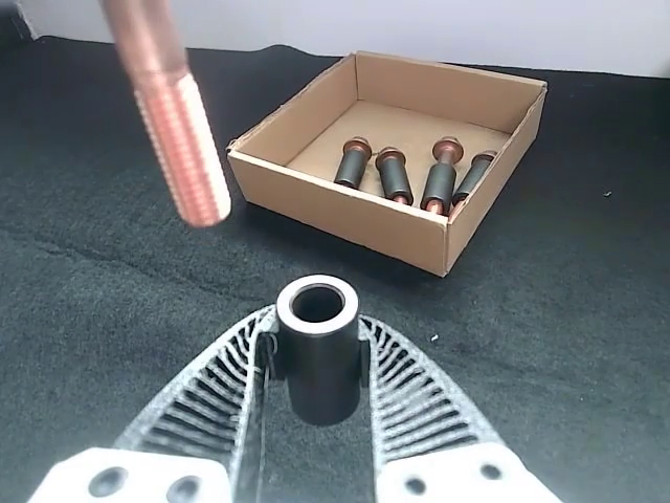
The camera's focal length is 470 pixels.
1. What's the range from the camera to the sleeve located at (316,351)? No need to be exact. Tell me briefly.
Depth: 113 millimeters.
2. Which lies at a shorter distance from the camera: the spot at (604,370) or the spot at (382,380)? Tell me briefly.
Closer: the spot at (382,380)
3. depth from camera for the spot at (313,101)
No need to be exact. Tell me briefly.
Close to 356 millimeters.
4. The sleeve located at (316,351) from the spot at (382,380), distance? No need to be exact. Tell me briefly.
Approximately 18 millimeters.
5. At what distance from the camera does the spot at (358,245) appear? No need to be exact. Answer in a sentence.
It's 300 millimeters away.
